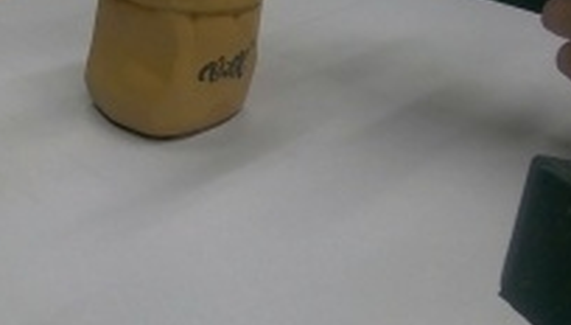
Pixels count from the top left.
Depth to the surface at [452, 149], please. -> 13.1 in
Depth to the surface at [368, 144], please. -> 12.5 in
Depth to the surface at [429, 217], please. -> 10.7 in
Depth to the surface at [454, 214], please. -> 11.0 in
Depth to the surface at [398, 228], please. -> 10.3 in
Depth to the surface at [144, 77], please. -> 10.4 in
